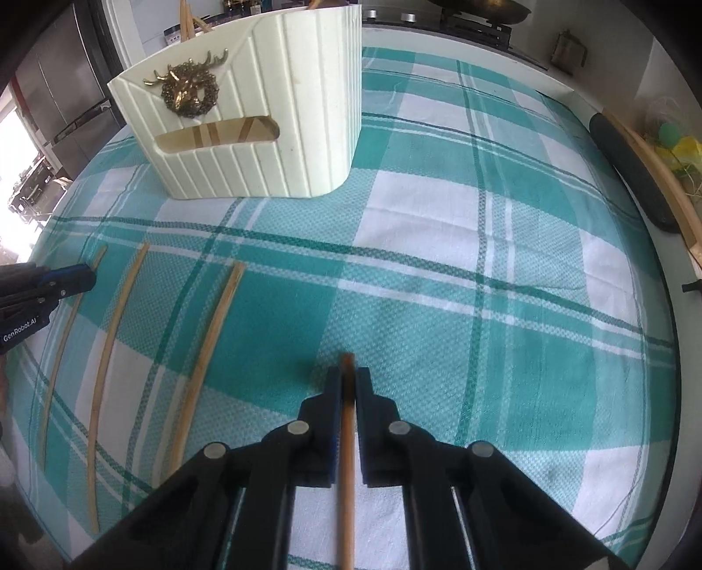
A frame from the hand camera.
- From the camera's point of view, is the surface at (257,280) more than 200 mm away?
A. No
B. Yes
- A.
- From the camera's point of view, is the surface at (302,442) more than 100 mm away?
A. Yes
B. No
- B.
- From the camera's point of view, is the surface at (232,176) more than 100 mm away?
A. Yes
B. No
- A.
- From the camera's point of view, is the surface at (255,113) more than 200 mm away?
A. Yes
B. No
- B.
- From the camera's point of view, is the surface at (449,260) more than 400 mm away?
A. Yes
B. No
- B.
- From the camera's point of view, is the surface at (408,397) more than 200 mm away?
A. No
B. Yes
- A.
